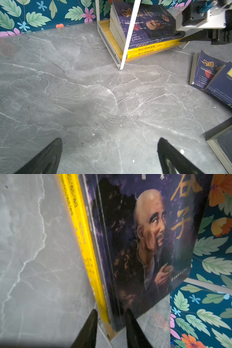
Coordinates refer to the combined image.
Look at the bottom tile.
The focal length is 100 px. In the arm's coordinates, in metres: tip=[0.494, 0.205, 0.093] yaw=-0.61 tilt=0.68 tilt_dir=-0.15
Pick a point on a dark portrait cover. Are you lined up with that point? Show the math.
Dark portrait cover: at (145, 241)
Where the gripper would land if lowered straight down: (109, 313)
Gap right in the picture ~ 0.036 m
Gap up in the picture ~ 0.064 m
Picture right, in the arm's axes = (cos(yaw), sin(yaw)) = (cos(-0.61), sin(-0.61)) = (0.820, -0.573)
Picture up, in the arm's axes = (-sin(yaw), cos(yaw)) = (0.573, 0.820)
Move = gap right * picture right + gap up * picture up = 0.036 * (0.820, -0.573) + 0.064 * (0.573, 0.820) = (0.066, 0.032) m
New position = tip + move = (0.494, 0.205) + (0.066, 0.032) = (0.560, 0.237) m
Distance to move = sqrt(0.066**2 + 0.032**2) = 0.073 m
Lined up (within 0.02 m)? 0.073 >= 0.02, so no
